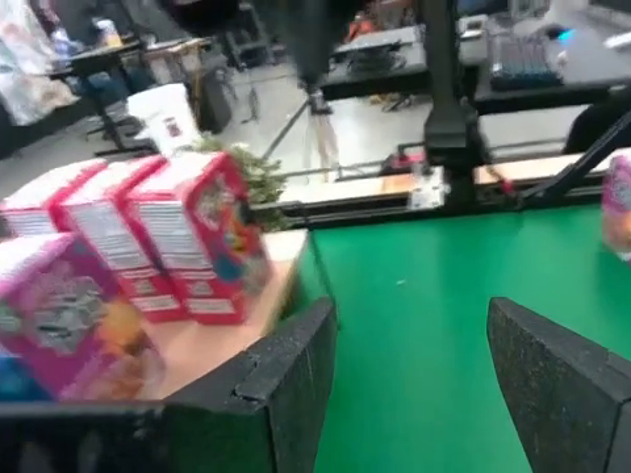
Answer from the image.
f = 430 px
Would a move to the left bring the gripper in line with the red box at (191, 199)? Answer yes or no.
Yes

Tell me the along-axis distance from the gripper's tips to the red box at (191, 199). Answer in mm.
174 mm

